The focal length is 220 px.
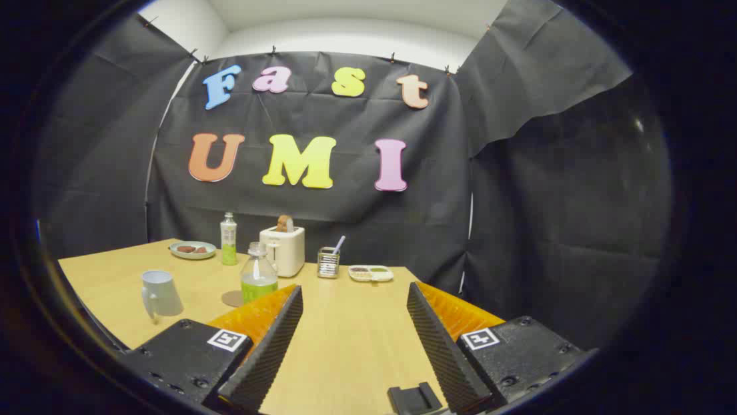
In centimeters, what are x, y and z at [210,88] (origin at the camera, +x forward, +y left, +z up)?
(86.7, 100.0, 87.0)

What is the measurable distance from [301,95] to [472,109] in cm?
92.5

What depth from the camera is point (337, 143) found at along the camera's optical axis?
1.00m

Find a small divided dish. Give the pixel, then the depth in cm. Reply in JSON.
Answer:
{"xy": [371, 273], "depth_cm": 73.9}

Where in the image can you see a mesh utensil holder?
(328, 263)

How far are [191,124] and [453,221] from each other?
160.5 centimetres

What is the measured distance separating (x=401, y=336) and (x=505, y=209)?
0.69 meters

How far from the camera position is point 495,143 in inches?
30.70

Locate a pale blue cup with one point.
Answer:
(161,293)

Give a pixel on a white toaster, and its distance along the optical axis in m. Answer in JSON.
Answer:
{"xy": [283, 250], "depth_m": 0.653}

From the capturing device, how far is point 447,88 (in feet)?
3.43

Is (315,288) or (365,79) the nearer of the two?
(315,288)

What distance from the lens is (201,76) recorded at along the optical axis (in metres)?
0.84

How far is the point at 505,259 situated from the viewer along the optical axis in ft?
2.30

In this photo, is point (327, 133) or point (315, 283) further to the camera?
point (327, 133)

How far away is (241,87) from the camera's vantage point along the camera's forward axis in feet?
3.00

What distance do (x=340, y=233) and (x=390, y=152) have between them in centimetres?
50.2

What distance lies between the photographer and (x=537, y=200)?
0.56 meters

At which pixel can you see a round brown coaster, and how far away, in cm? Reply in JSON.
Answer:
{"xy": [231, 299], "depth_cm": 39.7}

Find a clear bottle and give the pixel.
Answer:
[258, 273]

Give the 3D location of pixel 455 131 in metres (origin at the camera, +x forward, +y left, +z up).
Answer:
(1.018, -0.470, 0.458)

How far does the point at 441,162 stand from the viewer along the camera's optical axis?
1.02 m

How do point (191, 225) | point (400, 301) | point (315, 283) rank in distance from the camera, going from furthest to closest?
point (191, 225) > point (315, 283) > point (400, 301)
